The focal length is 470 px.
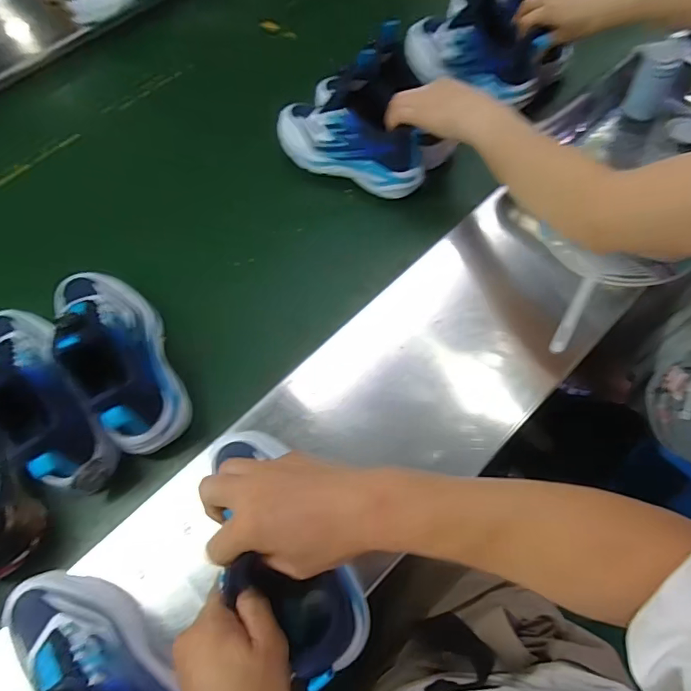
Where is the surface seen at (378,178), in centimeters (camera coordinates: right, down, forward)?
(5.3, -23.0, 68.1)

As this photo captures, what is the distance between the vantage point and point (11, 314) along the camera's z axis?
657 mm

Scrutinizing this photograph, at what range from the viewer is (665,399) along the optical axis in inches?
23.41

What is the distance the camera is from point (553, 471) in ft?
3.454

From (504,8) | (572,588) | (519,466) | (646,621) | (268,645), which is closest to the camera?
(646,621)

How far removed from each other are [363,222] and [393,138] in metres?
0.143

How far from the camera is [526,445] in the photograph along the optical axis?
3.556ft

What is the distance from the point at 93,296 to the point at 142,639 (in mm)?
392

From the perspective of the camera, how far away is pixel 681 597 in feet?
0.755

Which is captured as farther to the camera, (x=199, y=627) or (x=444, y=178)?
(x=444, y=178)

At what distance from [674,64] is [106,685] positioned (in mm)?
936

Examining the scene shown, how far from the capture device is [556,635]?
436mm

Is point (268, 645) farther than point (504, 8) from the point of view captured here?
No

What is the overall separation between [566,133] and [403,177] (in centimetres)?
26.4

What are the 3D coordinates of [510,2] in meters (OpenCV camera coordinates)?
(0.248, -0.498, 0.713)

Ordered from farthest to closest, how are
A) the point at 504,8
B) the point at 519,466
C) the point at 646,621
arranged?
the point at 519,466
the point at 504,8
the point at 646,621

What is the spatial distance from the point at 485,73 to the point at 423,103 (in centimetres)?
23.0

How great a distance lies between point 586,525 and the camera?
28.7 centimetres

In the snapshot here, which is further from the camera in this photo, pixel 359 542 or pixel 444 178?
pixel 444 178

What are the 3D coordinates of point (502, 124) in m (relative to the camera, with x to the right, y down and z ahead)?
(0.175, -0.237, 0.519)

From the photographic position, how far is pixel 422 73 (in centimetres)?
81.6

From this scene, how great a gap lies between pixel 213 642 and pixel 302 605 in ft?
0.307

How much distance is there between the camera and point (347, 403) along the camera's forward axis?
1.810 ft
